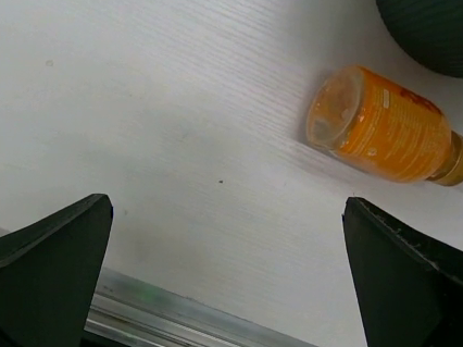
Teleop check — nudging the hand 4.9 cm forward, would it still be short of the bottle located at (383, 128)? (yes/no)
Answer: Yes
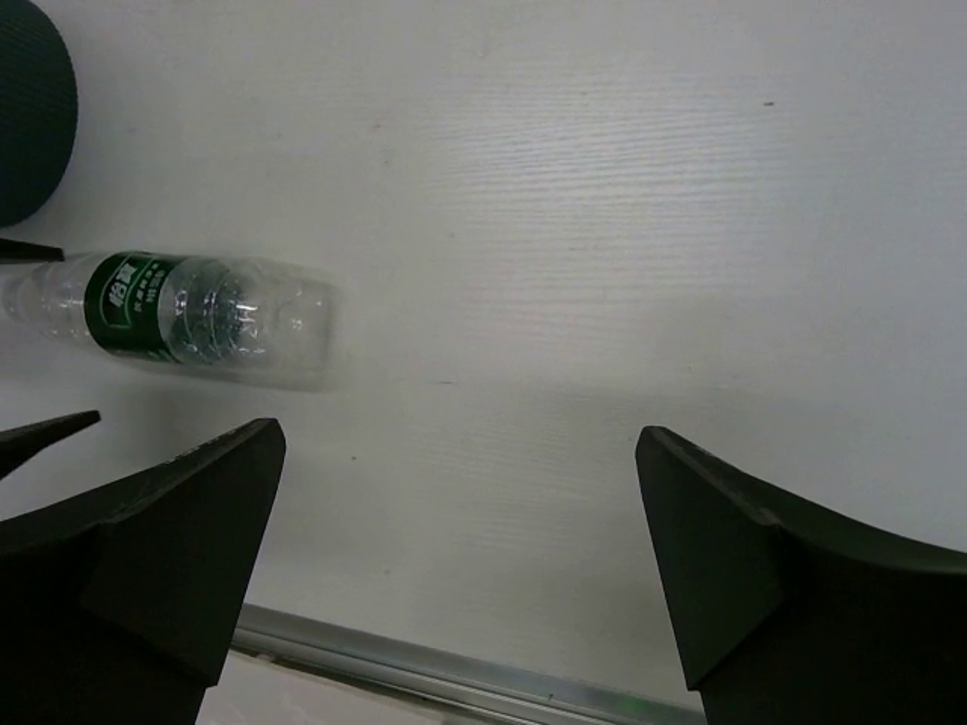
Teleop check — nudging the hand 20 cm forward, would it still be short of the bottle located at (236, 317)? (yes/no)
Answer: No
